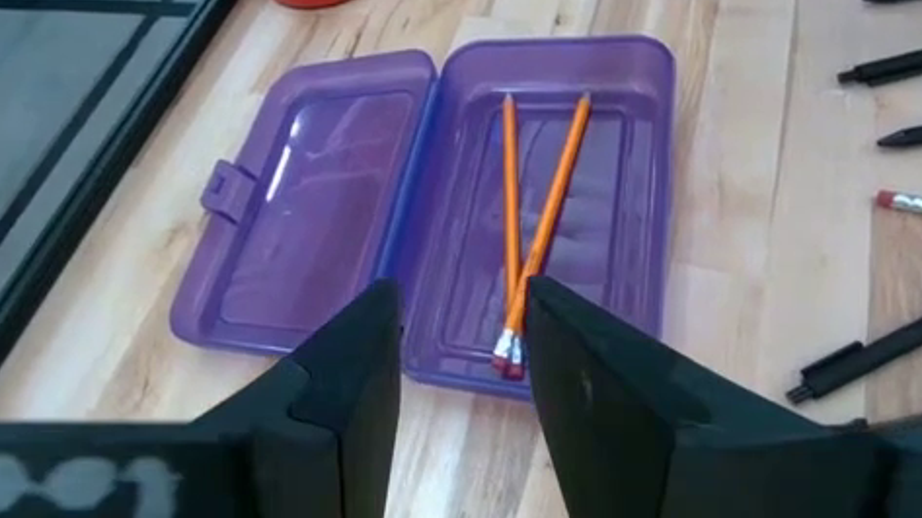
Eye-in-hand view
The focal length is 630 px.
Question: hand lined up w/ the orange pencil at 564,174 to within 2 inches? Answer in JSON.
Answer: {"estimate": false}

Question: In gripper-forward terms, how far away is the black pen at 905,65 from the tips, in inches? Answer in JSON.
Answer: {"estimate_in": 10.0}

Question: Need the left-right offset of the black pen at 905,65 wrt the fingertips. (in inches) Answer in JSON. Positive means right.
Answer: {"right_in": 10.3}

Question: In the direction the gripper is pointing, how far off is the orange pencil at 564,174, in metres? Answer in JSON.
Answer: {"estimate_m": 0.256}

